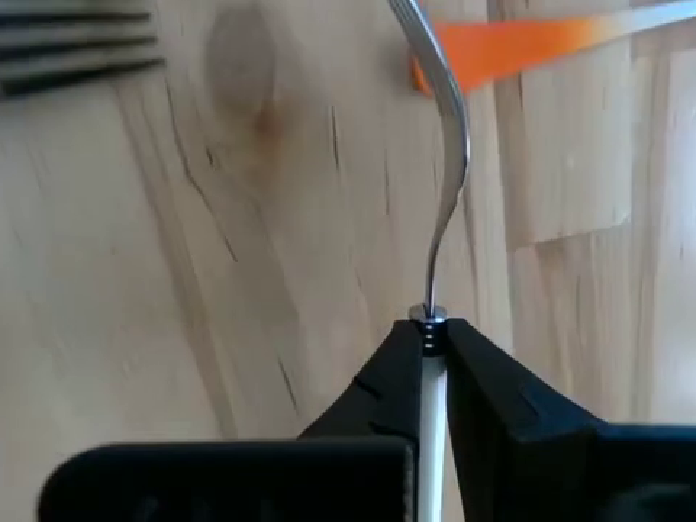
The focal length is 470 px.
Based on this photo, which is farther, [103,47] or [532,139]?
[532,139]

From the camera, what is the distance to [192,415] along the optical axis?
137mm

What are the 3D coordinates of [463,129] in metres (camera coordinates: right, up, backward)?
(0.031, 0.036, -0.126)

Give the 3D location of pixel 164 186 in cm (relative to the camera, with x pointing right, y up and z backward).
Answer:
(-4.5, 1.9, -12.1)

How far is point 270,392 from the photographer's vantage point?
0.457 feet

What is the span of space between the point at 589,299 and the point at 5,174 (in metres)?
0.166

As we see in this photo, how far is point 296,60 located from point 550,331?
11.2 centimetres

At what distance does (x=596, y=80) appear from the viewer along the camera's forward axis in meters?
0.132

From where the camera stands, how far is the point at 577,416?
0.202 feet

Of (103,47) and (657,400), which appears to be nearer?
(103,47)

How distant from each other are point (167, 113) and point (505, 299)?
0.108m

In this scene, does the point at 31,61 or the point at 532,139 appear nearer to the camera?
the point at 31,61

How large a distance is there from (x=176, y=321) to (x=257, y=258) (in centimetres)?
2.7

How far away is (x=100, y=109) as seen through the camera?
0.378 feet

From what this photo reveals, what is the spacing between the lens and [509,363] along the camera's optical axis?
0.079 metres

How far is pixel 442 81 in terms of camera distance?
0.122m

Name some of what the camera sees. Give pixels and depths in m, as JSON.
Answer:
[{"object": "orange handle", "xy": [522, 41], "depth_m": 0.125}, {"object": "held fork", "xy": [448, 160], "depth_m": 0.131}]

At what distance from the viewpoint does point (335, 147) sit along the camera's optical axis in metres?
0.126
